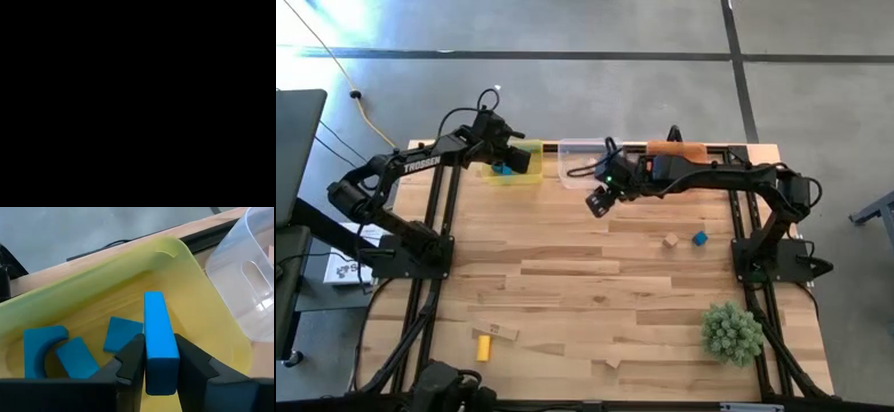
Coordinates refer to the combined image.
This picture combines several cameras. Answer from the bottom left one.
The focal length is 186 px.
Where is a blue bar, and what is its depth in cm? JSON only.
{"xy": [159, 341], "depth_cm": 8.8}
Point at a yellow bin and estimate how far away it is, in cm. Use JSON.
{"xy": [210, 315], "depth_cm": 16.3}
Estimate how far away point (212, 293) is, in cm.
14.8
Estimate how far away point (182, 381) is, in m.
0.086
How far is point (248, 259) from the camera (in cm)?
16.5
